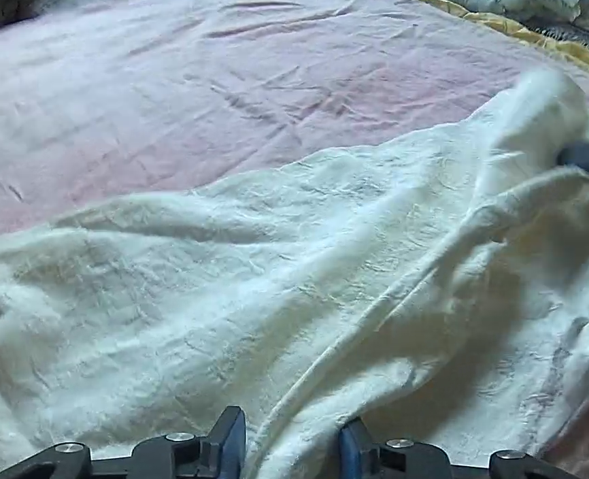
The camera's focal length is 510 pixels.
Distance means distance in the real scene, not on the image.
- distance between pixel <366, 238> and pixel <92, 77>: 12.7 inches
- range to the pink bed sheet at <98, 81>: 15.9 inches
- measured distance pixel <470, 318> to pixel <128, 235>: 5.8 inches
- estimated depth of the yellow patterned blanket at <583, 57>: 24.4 inches
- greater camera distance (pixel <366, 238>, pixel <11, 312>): Pixel <366, 238>
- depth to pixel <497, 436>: 5.8 inches
